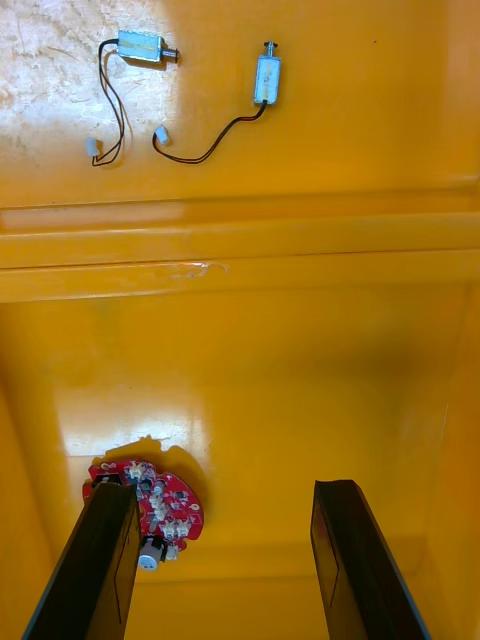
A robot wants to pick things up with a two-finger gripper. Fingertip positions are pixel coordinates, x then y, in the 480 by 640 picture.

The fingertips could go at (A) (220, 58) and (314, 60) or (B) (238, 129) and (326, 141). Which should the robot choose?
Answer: A

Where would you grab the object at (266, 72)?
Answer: [[234, 73], [298, 76]]

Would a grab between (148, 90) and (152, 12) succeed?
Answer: Yes

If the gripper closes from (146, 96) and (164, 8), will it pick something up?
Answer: Yes

